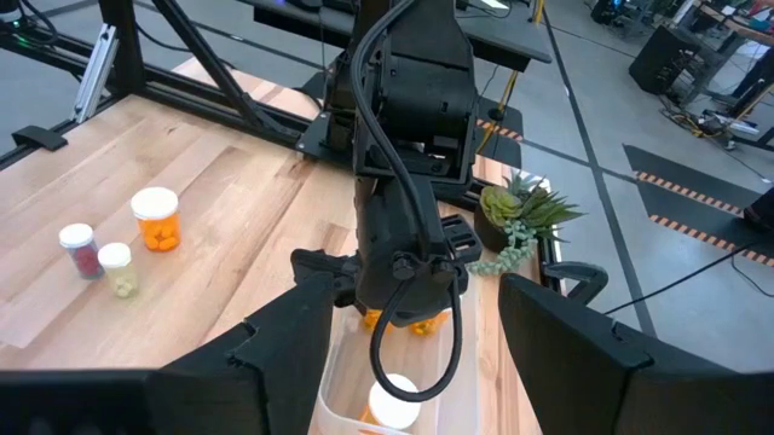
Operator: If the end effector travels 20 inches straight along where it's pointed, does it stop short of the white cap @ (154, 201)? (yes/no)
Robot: no
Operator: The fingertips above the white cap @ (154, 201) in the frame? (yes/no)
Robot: no
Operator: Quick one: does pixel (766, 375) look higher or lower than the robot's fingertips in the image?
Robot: lower
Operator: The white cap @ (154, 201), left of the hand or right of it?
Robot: left
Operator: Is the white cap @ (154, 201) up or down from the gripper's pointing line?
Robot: down
